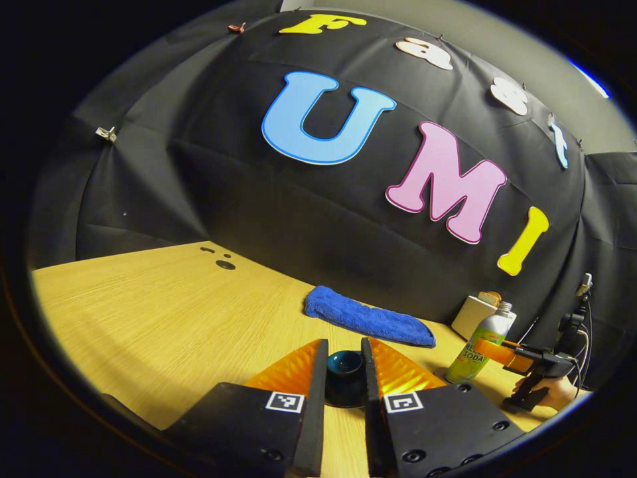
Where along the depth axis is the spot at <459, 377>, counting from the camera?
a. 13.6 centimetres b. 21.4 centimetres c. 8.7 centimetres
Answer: b
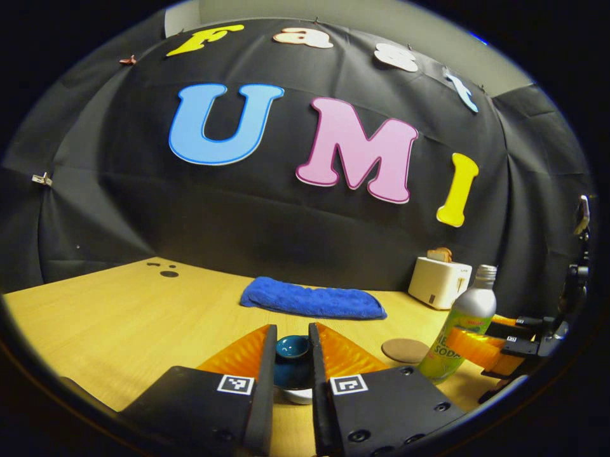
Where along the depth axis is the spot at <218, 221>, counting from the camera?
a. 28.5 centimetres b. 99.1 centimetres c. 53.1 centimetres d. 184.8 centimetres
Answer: c
